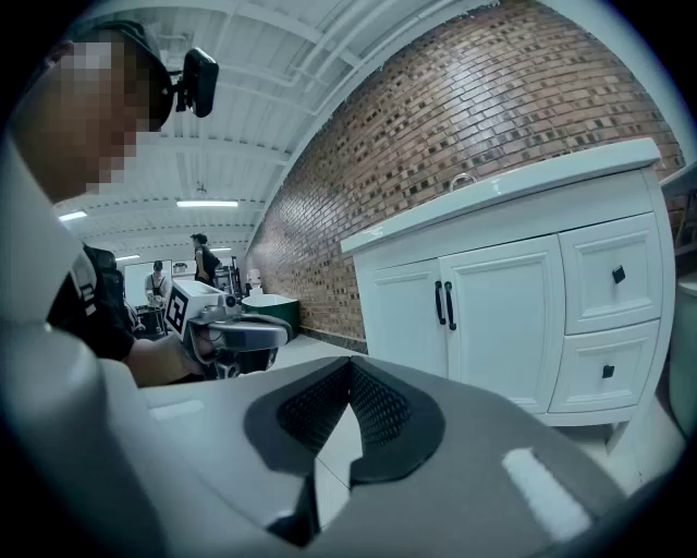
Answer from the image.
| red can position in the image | Red can not found |
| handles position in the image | x=450, y=306 |
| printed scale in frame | 0 |
